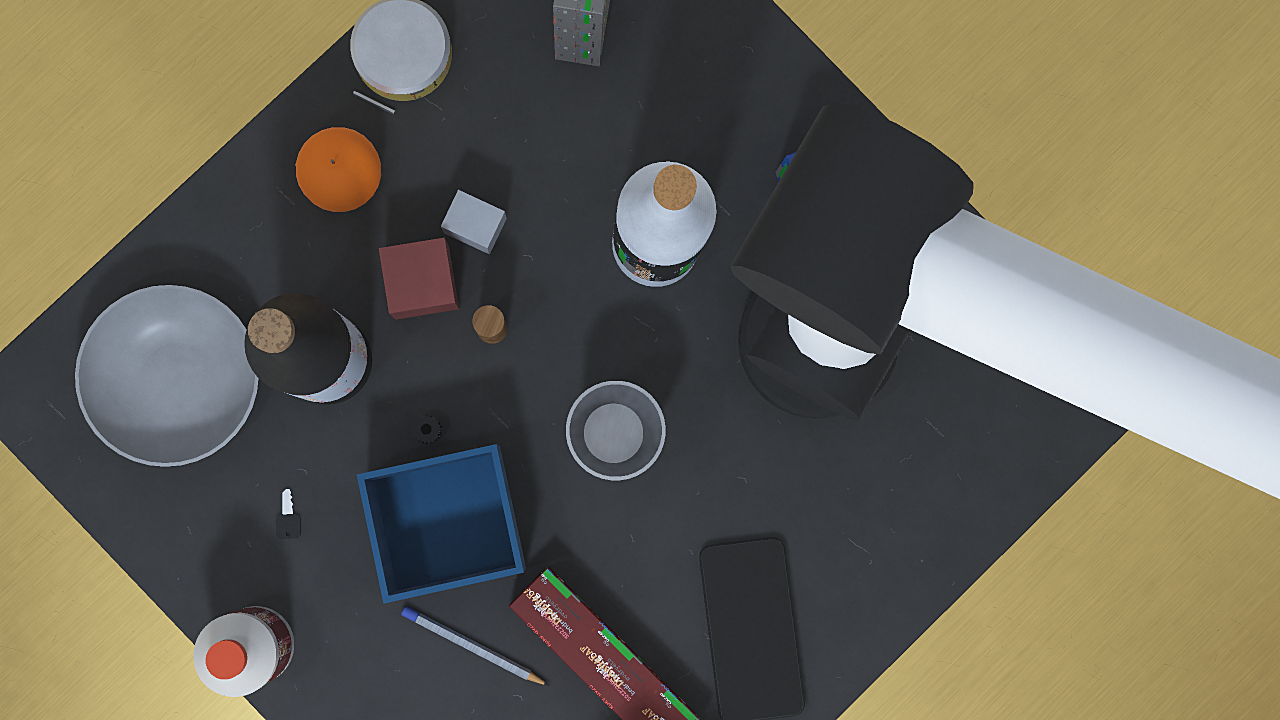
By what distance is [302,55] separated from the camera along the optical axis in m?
2.471

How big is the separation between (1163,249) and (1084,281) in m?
1.502

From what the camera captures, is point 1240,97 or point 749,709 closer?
point 749,709

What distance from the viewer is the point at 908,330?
142.4 centimetres

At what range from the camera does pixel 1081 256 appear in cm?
249.2

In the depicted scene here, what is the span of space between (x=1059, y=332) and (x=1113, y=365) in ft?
0.131

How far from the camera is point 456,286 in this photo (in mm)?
1561

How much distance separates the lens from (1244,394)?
1.081 metres

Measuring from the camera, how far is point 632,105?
1.578 meters

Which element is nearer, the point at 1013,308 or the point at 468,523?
the point at 1013,308

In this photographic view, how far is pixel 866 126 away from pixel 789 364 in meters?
0.378

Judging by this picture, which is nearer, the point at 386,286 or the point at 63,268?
the point at 386,286

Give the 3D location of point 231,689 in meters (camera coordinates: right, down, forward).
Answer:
(-0.323, 0.261, 1.429)

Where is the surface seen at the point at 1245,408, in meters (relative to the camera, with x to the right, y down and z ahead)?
(0.363, 0.029, 1.081)

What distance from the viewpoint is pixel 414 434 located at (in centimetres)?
153.3

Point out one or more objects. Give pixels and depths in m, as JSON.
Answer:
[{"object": "bin", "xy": [441, 523], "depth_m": 1.544}, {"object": "bowl", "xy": [165, 376], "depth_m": 1.543}]

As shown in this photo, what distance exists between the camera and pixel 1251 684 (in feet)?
8.068

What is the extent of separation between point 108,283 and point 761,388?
1.860 feet
